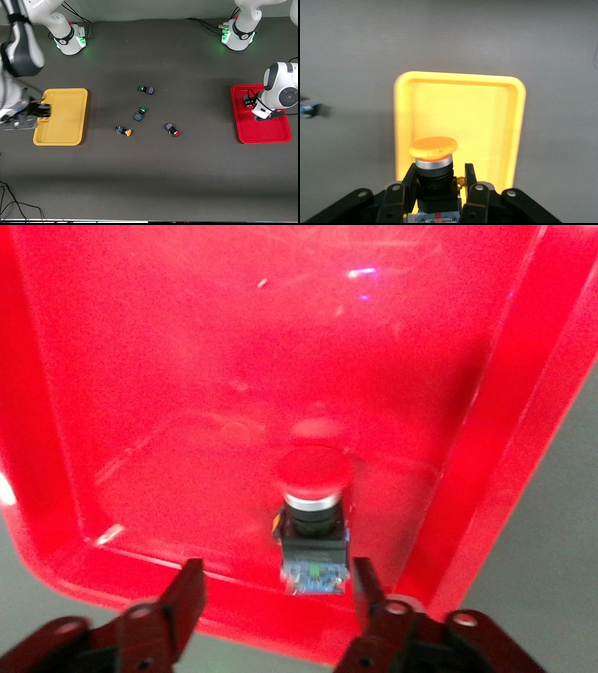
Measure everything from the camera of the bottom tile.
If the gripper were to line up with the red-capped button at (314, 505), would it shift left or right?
To grasp the red-capped button at (314, 505), the jaws have to slide right.
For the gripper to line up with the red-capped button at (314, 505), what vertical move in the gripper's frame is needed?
For the arm to point straight at the red-capped button at (314, 505), its up/down shift in the gripper's own frame is 3.5 cm up.
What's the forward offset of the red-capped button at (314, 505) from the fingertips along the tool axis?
In the pointing direction, the distance still to close between the jaws and the red-capped button at (314, 505) is 1.7 cm.
